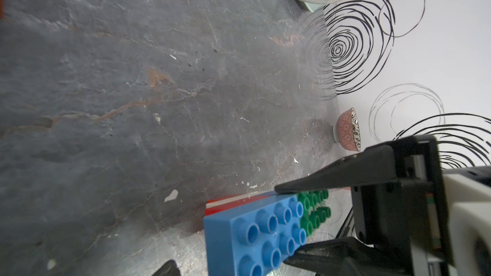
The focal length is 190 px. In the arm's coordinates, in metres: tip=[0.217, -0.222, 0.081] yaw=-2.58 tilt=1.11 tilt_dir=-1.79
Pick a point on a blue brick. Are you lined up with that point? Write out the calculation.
Blue brick: at (254, 234)
Where the gripper would land if lowered vertically: (175, 247)
Error right in the image ≈ -0.009 m (measured in the arm's xy plane; from this camera angle, the point appears right of the landing spot)
Error up in the image ≈ 0.015 m
Image right, in the arm's axes = (cos(yaw), sin(yaw)) = (cos(-2.58), sin(-2.58)) = (-0.846, -0.533)
Image up, in the arm's axes = (-sin(yaw), cos(yaw)) = (0.533, -0.846)
Move = error right × image right + error up × image up = -0.009 × (-0.846, -0.533) + 0.015 × (0.533, -0.846) = (0.016, -0.008) m
New position = tip + move = (0.217, -0.222) + (0.016, -0.008) = (0.233, -0.230) m
Distance to move = √(0.016² + (-0.008)²) = 0.018 m
Lined up (within 0.02 m)? 0.018 < 0.02, so yes
